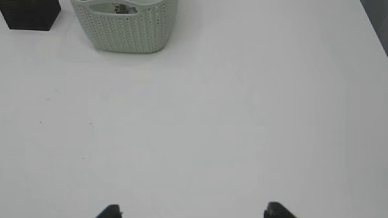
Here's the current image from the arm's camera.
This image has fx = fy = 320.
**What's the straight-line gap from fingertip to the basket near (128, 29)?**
41.8cm.

